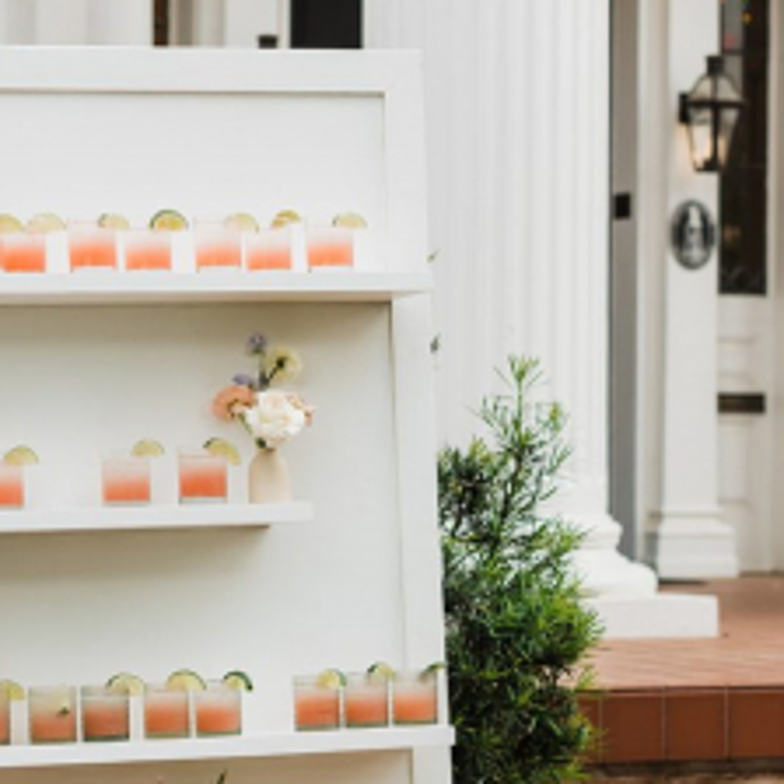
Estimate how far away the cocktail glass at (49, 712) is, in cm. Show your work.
Opposite edges: (52, 687), (52, 744)
True span ≈ 9.1 cm
Apparent span = 744 - 687 = 57 px
Focal length ≈ 2670 px
Distance from the camera = focal length · true span / apparent span = 2670 · 9.1 / 57 = 426.3 cm
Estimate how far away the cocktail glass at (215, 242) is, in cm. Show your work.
Opposite edges: (218, 221), (218, 269)
True span ≈ 7.9 cm
Apparent span = 269 - 221 = 48 px
Distance from the camera = focal length · true span / apparent span = 2670 · 7.9 / 48 = 439.4 cm
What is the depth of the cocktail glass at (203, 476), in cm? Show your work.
Opposite edges: (177, 477), (228, 477)
True span ≈ 8.4 cm
Apparent span = 228 - 177 = 51 px
Distance from the camera = focal length · true span / apparent span = 2670 · 8.4 / 51 = 439.8 cm
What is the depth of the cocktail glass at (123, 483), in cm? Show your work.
Opposite edges: (101, 480), (151, 480)
True span ≈ 8.3 cm
Apparent span = 151 - 101 = 50 px
Distance from the camera = focal length · true span / apparent span = 2670 · 8.3 / 50 = 443.2 cm
